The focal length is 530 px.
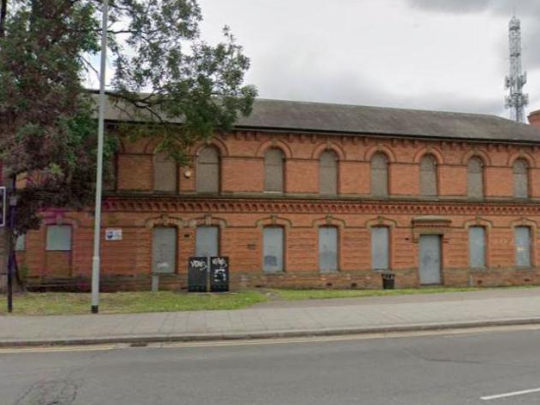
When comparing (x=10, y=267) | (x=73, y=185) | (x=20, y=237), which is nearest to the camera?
(x=10, y=267)

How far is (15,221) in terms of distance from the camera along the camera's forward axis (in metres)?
19.5

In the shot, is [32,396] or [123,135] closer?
[32,396]

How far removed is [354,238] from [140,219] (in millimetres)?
10117

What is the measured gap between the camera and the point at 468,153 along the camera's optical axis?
2703cm

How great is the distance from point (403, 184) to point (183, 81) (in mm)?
12560

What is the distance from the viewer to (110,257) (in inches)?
959

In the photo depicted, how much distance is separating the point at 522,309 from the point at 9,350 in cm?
1180

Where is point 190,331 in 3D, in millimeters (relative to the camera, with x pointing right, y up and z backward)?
(-1635, -2707, -11154)

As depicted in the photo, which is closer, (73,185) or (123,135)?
(73,185)

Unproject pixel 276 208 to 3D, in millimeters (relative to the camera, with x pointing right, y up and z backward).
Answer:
(383, -281, -25412)

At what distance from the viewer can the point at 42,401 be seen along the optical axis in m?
6.27

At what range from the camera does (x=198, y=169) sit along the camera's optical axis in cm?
2535

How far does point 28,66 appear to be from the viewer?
16.7m

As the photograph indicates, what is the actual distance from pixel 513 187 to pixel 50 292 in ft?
75.0

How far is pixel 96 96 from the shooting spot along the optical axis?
26.0m

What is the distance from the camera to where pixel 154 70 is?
19343mm

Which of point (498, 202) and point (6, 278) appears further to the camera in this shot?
point (498, 202)

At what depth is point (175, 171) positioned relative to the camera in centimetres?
2530

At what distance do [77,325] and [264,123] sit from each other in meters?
15.8

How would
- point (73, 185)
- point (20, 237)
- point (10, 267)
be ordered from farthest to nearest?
point (20, 237), point (73, 185), point (10, 267)

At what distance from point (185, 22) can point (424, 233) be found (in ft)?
49.8

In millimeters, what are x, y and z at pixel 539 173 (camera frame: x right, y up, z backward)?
(14723, 1591, -27493)
